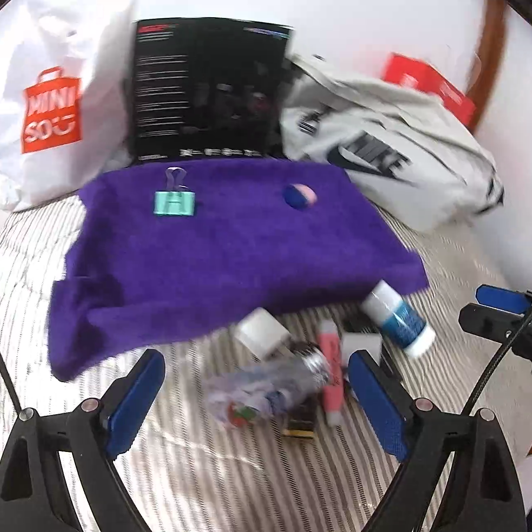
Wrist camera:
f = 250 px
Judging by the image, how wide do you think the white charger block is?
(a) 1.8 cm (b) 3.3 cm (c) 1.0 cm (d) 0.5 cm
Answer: (b) 3.3 cm
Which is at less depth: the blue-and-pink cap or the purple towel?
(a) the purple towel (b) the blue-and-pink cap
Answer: (a) the purple towel
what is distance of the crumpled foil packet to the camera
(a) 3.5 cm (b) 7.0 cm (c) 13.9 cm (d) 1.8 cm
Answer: (c) 13.9 cm
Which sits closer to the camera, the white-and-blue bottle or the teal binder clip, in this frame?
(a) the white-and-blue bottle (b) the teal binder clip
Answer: (a) the white-and-blue bottle
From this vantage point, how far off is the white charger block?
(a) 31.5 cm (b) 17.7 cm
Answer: (b) 17.7 cm
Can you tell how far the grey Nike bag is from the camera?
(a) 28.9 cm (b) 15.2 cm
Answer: (a) 28.9 cm
